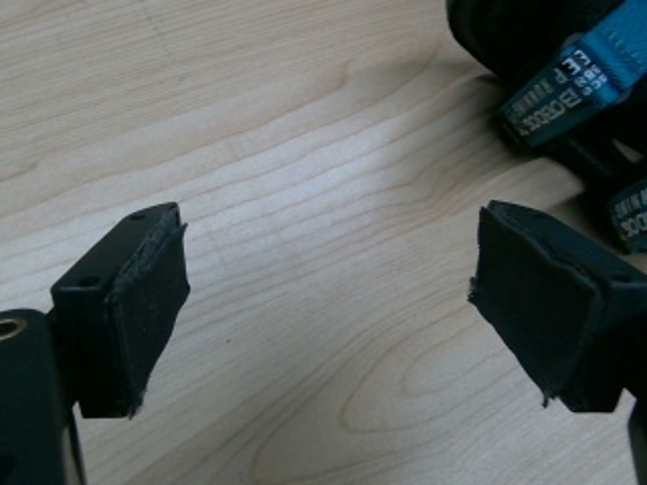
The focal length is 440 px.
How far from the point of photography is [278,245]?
0.154 m

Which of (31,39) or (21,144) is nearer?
(21,144)

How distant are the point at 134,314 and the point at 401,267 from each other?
9.9cm

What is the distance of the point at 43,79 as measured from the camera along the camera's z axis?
0.572 feet

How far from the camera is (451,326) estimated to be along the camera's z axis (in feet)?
0.486

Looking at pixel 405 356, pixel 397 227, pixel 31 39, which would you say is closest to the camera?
pixel 405 356

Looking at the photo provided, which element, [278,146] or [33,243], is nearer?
[33,243]

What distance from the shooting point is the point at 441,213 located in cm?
16.7

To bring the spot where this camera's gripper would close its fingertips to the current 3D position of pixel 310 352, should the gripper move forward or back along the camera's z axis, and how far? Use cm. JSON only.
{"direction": "forward", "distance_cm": 3.1}

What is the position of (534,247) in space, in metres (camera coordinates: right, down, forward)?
(0.041, 0.001, 0.087)

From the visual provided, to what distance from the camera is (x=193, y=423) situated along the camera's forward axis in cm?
12.6

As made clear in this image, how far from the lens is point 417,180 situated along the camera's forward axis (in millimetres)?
173

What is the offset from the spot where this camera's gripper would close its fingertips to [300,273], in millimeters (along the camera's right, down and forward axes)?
(-8, 15, 42)

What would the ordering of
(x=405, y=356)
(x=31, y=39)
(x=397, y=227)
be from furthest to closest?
(x=31, y=39) → (x=397, y=227) → (x=405, y=356)

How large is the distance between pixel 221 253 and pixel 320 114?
0.241 feet

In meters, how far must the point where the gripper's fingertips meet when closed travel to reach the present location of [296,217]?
0.053

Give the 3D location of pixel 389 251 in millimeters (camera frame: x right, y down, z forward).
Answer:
(23, 3, 158)

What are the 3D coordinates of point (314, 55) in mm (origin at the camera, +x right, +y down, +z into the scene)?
(-4, -84, 197)

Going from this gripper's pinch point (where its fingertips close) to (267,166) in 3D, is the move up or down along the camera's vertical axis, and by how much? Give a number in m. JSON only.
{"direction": "up", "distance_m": 0.025}

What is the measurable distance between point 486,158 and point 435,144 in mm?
21

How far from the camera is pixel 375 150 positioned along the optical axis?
17.7cm

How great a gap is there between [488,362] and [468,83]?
0.124 meters

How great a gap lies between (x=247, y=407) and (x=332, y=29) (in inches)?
6.66

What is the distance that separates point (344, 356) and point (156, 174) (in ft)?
0.311

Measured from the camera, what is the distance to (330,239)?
15.7cm

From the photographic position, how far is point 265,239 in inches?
6.07

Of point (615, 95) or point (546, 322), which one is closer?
point (546, 322)
